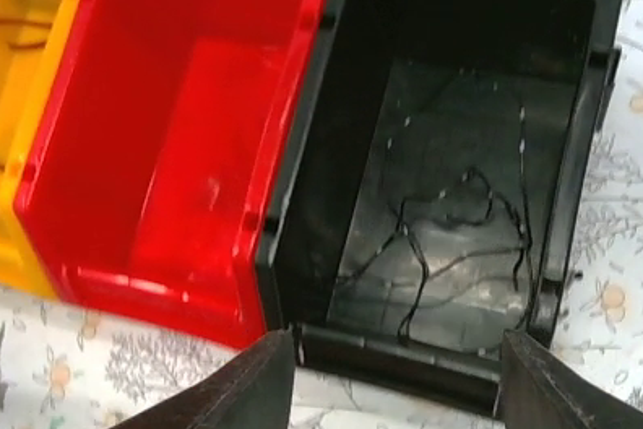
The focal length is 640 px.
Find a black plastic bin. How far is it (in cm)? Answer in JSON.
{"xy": [457, 93], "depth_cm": 33.0}
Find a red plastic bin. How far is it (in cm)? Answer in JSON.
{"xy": [150, 171], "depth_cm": 35.6}
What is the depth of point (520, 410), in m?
0.126
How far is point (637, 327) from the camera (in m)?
0.298
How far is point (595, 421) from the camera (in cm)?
9.1
